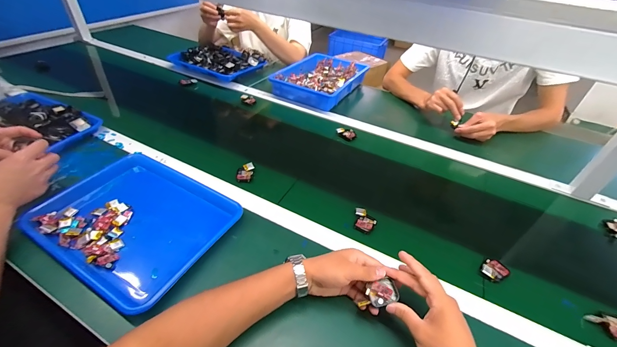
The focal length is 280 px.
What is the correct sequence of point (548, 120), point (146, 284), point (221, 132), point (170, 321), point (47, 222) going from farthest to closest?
point (221, 132)
point (548, 120)
point (47, 222)
point (146, 284)
point (170, 321)

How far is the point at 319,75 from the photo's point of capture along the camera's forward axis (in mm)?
1033

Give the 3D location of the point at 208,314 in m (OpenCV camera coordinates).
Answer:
(-0.127, 0.180, 0.360)

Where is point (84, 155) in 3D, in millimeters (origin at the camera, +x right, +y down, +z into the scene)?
(-538, -44, 675)

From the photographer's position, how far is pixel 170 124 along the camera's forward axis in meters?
1.80

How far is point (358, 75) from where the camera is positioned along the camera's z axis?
1.01 m

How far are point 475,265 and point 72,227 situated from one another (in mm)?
736

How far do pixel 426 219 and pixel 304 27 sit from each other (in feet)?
2.97

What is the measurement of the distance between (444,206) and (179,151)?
1.65 metres

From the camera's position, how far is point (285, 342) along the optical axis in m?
0.40

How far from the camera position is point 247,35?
4.094ft

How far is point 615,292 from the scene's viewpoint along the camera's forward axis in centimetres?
62.7

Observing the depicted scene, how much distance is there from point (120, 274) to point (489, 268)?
631 millimetres

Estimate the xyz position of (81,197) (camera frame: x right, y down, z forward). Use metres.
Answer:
(-0.454, 0.048, 0.561)

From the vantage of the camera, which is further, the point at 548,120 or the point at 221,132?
the point at 221,132

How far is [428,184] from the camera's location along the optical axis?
1.10 m

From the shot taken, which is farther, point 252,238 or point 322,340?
point 252,238

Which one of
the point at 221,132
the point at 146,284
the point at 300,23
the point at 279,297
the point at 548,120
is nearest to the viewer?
the point at 279,297

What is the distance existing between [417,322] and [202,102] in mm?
1833

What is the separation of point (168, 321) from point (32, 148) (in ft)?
1.40

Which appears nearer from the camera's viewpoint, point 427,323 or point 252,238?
point 427,323

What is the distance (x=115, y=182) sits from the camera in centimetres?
60.8

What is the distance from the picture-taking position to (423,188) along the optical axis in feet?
3.66
